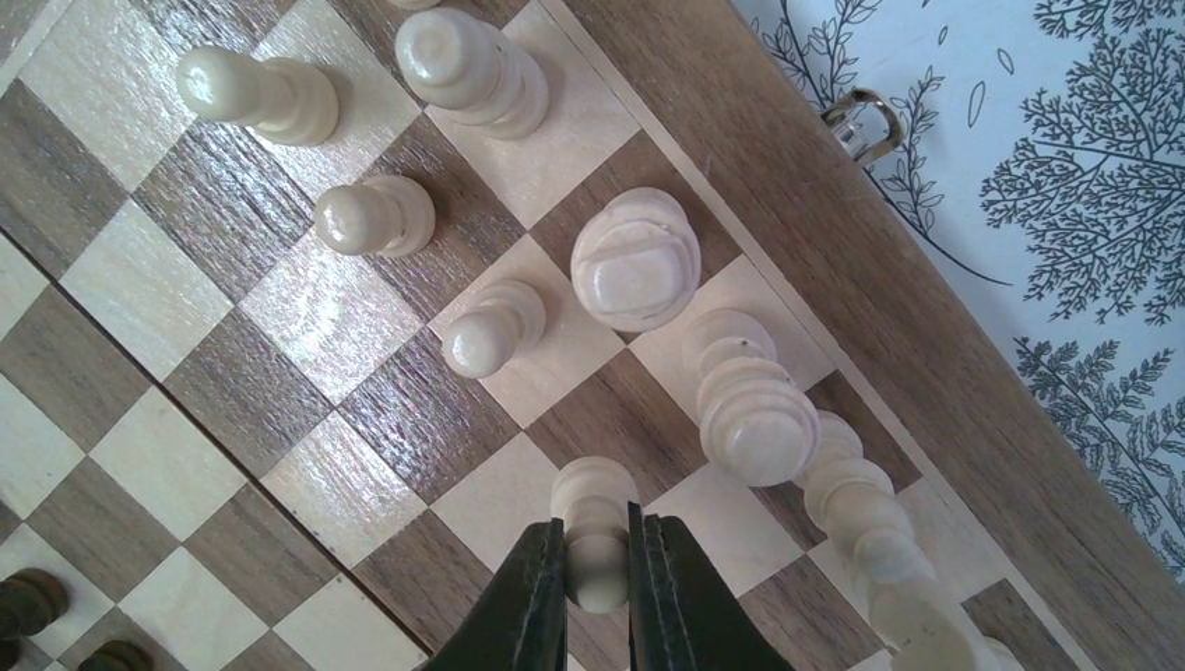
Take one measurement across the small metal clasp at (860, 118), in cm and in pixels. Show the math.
Physical size ≈ 1.4 cm
Opposite edges: (844, 96), (886, 154)
Size in the image = √((886 − 844)² + (154 − 96)²) = 72 px
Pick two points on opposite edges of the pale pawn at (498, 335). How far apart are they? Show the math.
Physical size ≈ 1.2 cm
Opposite edges: (471, 308), (517, 354)
Size in the image = √((517 − 471)² + (354 − 308)²) = 65 px
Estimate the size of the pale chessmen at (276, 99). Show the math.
Physical size ≈ 2.7 cm
Opposite edges: (176, 82), (337, 110)
Size in the image = √((337 − 176)² + (110 − 82)²) = 163 px
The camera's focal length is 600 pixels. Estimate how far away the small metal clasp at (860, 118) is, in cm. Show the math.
Depth = focal length × physical size ÷ size in the image = 600 × 1.4 ÷ 72 = 11.7 cm
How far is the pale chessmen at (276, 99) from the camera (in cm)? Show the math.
Depth = focal length × physical size ÷ size in the image = 600 × 2.7 ÷ 163 = 9.9 cm
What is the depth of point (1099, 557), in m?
0.13
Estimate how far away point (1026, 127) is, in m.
0.13
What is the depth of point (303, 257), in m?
0.12
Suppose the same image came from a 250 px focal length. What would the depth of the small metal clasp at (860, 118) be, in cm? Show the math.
Depth = focal length × physical size ÷ size in the image = 250 × 1.4 ÷ 72 = 4.9 cm
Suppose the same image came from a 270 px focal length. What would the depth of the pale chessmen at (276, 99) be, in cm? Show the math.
Depth = focal length × physical size ÷ size in the image = 270 × 2.7 ÷ 163 = 4.5 cm
